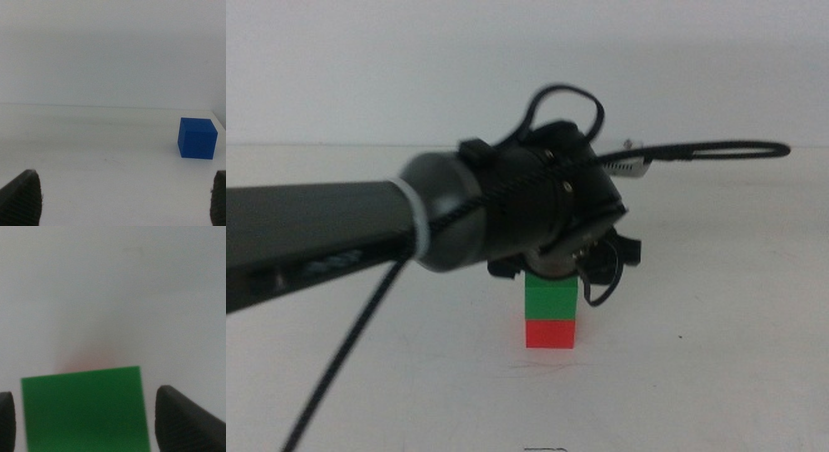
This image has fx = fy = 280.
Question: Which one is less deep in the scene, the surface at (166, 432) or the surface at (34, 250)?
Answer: The surface at (166, 432)

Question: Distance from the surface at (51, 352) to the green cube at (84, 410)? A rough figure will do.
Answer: ~10 cm

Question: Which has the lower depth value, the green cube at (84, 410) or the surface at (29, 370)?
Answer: The green cube at (84, 410)

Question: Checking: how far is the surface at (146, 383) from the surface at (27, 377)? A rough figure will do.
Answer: ~9 cm

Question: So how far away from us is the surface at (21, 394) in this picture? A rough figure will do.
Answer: ~20 cm

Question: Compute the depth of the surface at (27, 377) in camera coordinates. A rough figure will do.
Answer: ~20 cm

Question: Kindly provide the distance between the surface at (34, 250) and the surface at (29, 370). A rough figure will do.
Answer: ~9 cm

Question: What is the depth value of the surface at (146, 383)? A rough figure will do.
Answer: ~21 cm

